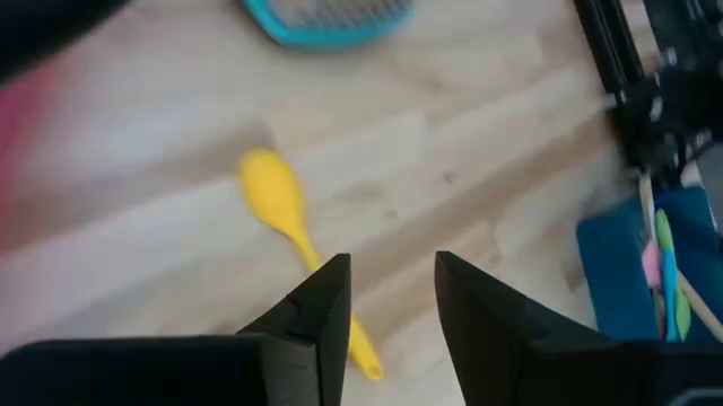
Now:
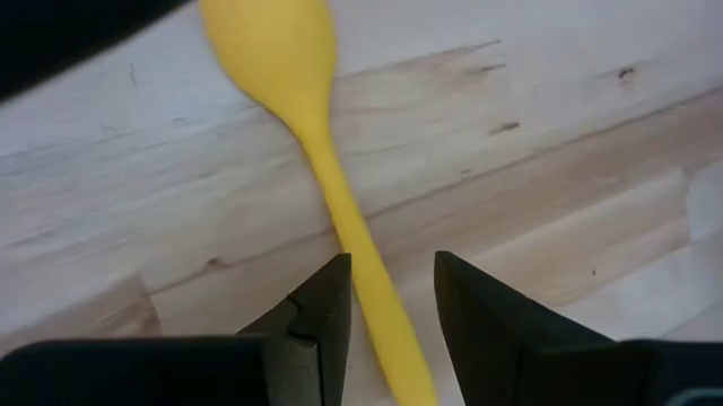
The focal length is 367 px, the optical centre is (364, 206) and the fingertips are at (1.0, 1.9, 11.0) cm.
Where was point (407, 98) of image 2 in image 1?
[340, 210]
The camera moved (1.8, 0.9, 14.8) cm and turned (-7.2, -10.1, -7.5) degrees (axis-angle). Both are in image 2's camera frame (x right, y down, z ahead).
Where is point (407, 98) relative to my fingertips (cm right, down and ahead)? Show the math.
In image 1: (340, 210)
Lens distortion: small
Without the rotation = (340, 210) rotated by (7.2, 10.1, 7.5) degrees = (408, 165)
Shift in y = 165 - 98 = 67 px
Pixels from centre = 165 - 206 = -41 px
Depth = (focal length * move down - pixels from centre * move ahead) / shift = (367 * 0.9 - (-41) * 14.8) / 67 = (330.3 - (-606.8)) / 67 = 937.1 / 67 = 14.0 cm
Right of the camera = (x - centre x) * depth / focal length = (407 - 364) * 14.0 / 367 = 1.6 cm
Down from the camera = (y - centre y) * depth / focal length = (98 - 206) * 14.0 / 367 = -4.1 cm
Offset = (right, down, depth) - fingertips = (1.6, -4.1, 14.0) - (1.0, 1.9, 11.0) = (0.6, -6.0, 3.0) cm
Between the fingers? no
